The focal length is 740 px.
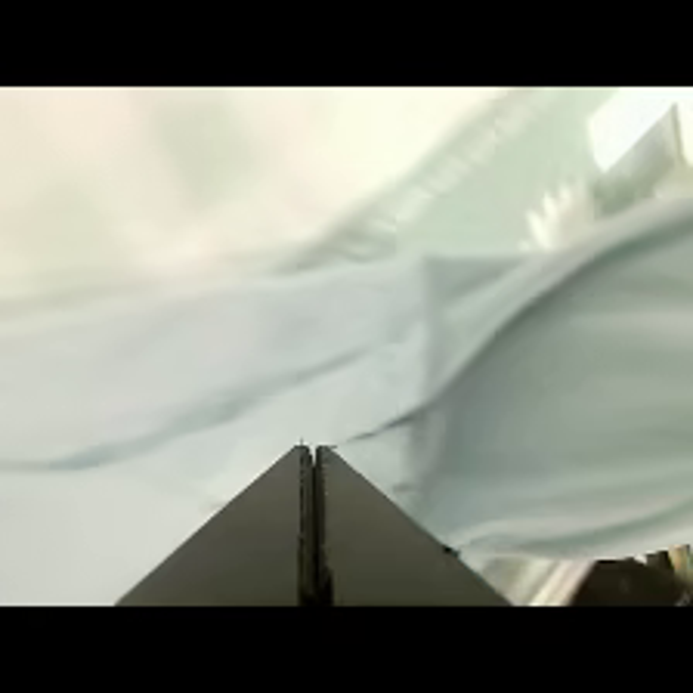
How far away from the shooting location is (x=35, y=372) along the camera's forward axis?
0.902ft

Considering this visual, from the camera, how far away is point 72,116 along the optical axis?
0.858 feet

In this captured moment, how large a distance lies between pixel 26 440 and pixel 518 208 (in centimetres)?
31.2

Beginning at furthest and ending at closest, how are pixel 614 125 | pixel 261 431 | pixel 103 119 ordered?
pixel 614 125 > pixel 261 431 > pixel 103 119

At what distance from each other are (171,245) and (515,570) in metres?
0.359

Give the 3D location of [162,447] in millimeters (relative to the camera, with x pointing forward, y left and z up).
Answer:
(318, 68, -38)

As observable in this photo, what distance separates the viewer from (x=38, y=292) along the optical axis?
0.882 feet

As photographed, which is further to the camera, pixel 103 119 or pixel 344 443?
pixel 344 443

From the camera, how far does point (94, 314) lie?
28.5cm

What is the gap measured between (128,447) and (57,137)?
12.4 cm

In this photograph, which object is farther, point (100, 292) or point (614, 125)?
point (614, 125)

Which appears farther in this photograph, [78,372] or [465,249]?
[465,249]

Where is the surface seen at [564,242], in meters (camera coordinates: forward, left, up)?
(0.490, -0.160, 0.076)

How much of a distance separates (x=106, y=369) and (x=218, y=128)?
4.22 inches

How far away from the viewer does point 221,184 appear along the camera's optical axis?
0.309 meters

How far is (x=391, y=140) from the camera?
368 millimetres

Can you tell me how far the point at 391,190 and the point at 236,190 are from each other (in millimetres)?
95

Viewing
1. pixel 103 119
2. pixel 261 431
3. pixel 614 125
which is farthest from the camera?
pixel 614 125

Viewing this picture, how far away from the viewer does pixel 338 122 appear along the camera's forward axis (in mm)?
343

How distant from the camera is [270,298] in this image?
33.9 cm

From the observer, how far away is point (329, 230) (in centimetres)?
35.3

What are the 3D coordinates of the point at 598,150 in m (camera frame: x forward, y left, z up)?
(0.499, -0.186, 0.140)

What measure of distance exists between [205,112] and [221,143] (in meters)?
0.014
